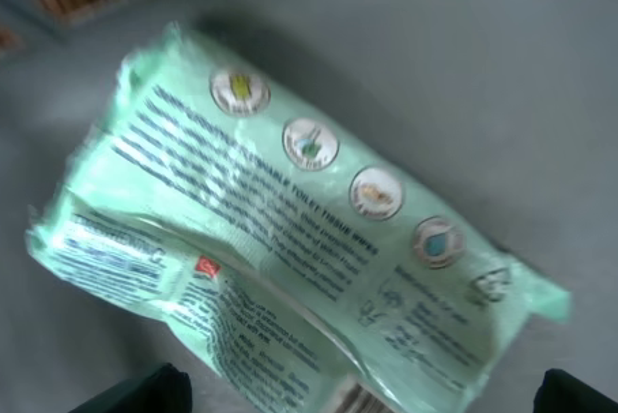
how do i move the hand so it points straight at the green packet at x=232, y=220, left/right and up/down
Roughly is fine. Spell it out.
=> left by three centimetres, up by three centimetres
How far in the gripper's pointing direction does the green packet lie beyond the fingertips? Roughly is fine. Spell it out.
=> two centimetres
